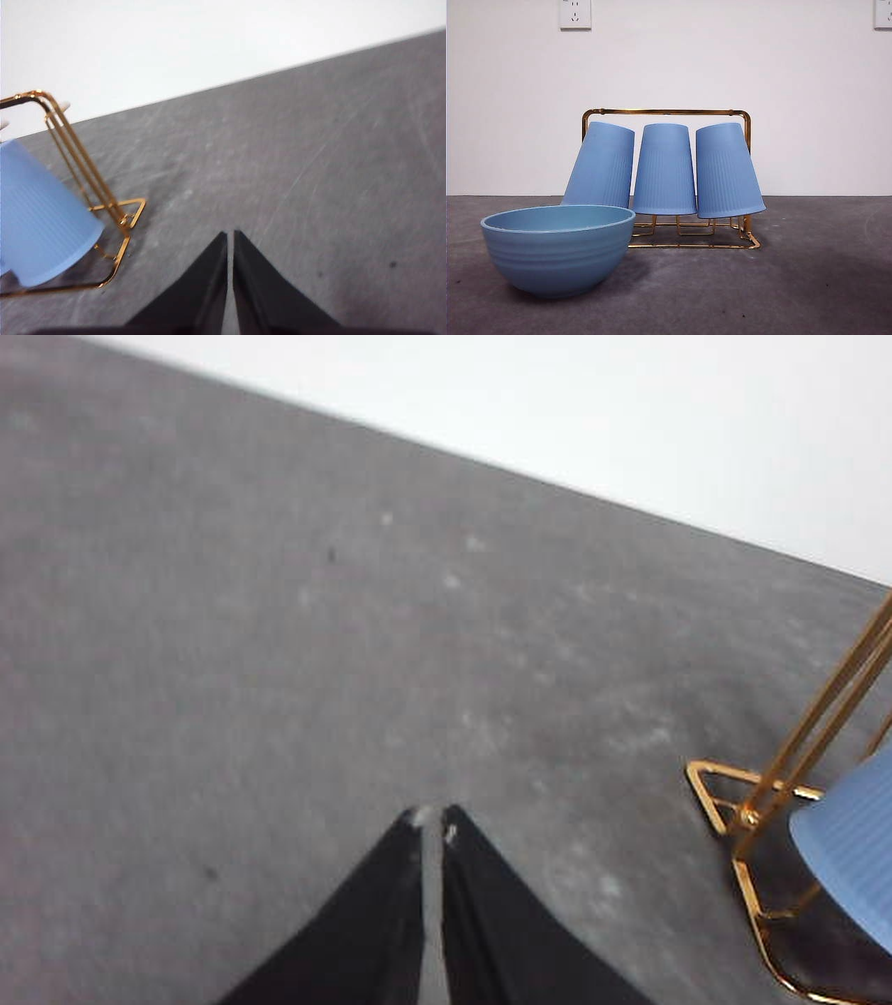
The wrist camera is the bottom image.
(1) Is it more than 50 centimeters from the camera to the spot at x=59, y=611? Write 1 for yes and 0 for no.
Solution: 0
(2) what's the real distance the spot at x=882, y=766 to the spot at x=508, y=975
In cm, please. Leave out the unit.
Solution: 24.3
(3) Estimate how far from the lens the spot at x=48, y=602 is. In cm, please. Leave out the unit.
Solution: 34.0
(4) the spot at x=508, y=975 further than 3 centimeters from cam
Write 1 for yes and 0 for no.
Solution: 1
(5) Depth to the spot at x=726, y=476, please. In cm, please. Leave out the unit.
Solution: 70.2
